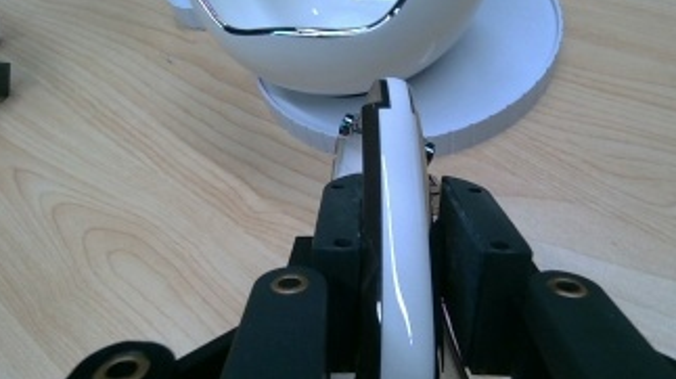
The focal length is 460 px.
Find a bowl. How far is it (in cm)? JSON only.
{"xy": [321, 36], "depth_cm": 16.5}
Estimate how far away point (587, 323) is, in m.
0.06
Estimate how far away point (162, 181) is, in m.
0.23
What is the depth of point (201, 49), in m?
0.29
